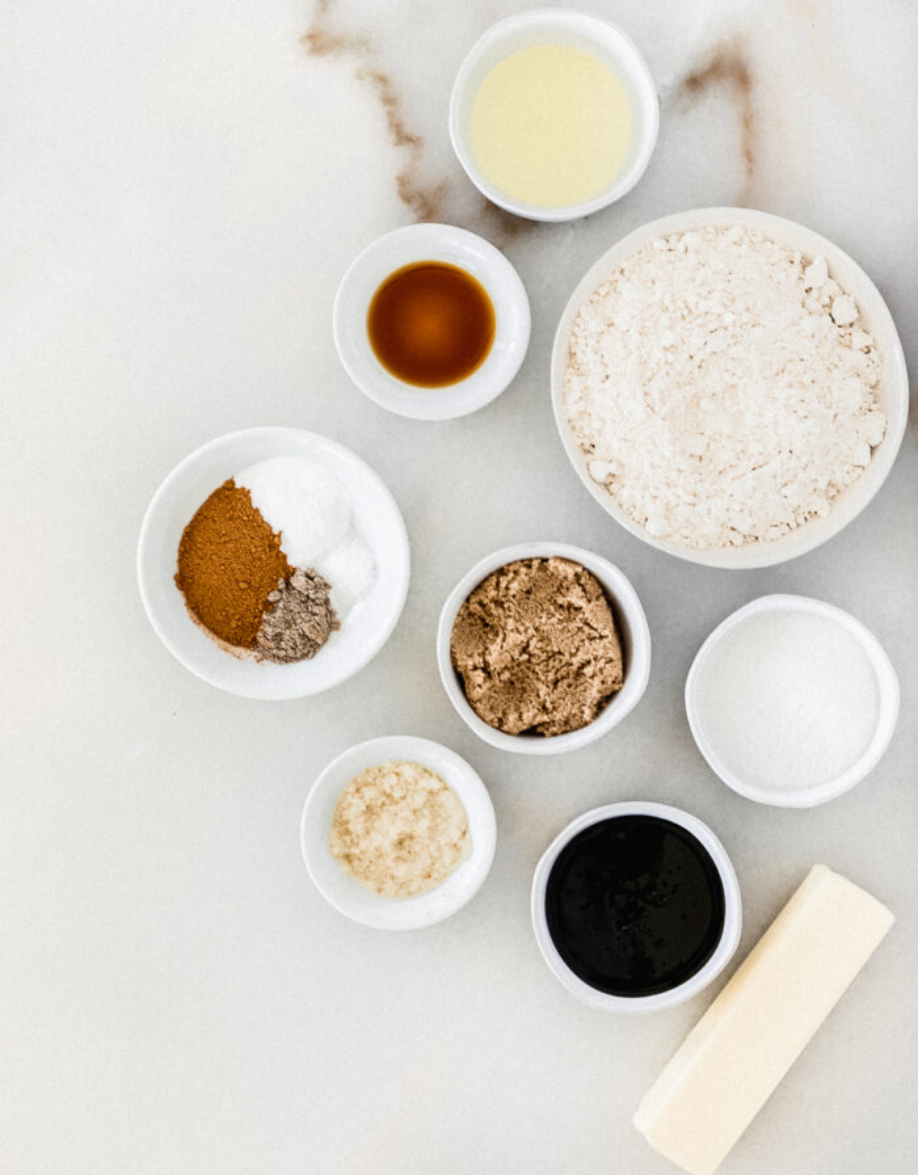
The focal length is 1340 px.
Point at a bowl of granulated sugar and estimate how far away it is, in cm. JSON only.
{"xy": [791, 700], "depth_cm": 50.3}
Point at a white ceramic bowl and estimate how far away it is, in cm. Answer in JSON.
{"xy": [240, 664], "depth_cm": 51.4}
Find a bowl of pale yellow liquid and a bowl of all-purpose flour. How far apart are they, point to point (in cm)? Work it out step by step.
Bowl of pale yellow liquid: pixel (555, 114), depth ≈ 51.1 cm
Bowl of all-purpose flour: pixel (729, 387), depth ≈ 48.8 cm
Gap across the image ≈ 12.4 cm
Depth gap = 51.1 − 48.8 = 2.3 cm
Total distance = √(gap across the image² + depth gap²) = √(12.4² + 2.3²) = 12.6 cm
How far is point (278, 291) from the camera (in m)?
0.54
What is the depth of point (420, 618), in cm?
53.4
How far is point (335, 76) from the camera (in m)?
0.54
